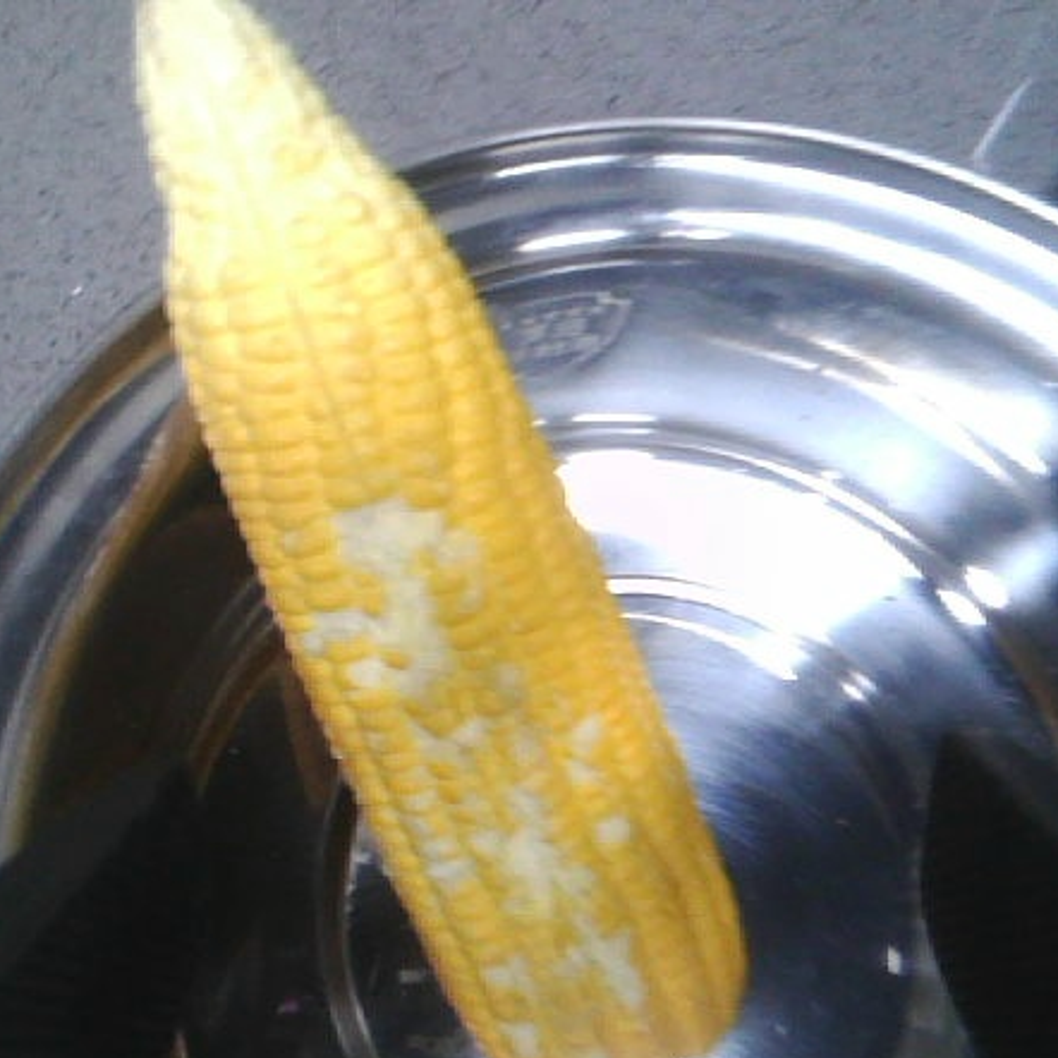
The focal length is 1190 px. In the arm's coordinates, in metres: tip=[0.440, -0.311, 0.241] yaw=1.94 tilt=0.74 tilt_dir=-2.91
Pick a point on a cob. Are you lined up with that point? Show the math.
Cob: at (460, 645)
Spot straight below the gripper: (508, 863)
Gap right in the picture ≈ -0.010 m
Gap up in the picture ≈ 0.027 m
Picture right, in the arm's axes = (cos(yaw), sin(yaw)) = (cos(1.94), sin(1.94)) = (-0.361, 0.933)
Picture up, in the arm's axes = (-sin(yaw), cos(yaw)) = (-0.933, -0.361)
Move = gap right · picture right + gap up · picture up = -0.010 · (-0.361, 0.933) + 0.027 · (-0.933, -0.361) = (-0.022, -0.019) m
Goal = tip + move = (0.440, -0.311) + (-0.022, -0.019) = (0.418, -0.330) m
Distance to move = √((-0.022)² + (-0.019)²) = 0.029 m
Lined up (within 0.02 m)? 0.029 ≥ 0.02, so no
